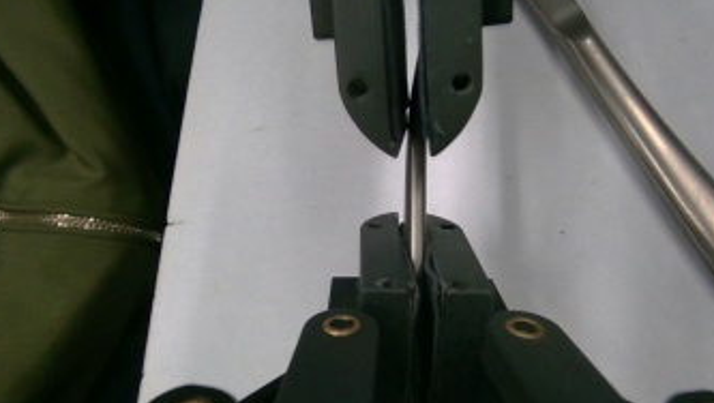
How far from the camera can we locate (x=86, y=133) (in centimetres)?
21.3

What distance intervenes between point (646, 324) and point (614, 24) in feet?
0.306

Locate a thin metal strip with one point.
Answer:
[417,185]

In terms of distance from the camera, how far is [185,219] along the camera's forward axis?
0.161 m

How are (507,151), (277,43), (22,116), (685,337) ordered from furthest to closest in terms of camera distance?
(22,116), (277,43), (507,151), (685,337)

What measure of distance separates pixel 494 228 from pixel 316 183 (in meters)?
0.058

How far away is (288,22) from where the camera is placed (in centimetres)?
18.0

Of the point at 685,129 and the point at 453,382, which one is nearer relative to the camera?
the point at 453,382

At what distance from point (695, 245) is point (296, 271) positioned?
11.1 cm

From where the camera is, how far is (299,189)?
0.509 feet

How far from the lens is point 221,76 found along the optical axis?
17.9cm

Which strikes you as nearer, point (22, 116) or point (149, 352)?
point (149, 352)

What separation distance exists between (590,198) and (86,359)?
0.705ft

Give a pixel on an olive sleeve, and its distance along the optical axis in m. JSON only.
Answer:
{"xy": [13, 172], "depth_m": 0.200}

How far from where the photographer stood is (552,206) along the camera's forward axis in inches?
5.28

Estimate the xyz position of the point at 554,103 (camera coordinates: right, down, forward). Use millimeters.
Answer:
(61, -30, 144)

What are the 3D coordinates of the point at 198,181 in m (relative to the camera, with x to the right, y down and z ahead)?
(-0.056, -0.007, 0.166)

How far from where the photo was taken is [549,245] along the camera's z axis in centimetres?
13.1

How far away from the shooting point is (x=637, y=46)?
144 mm
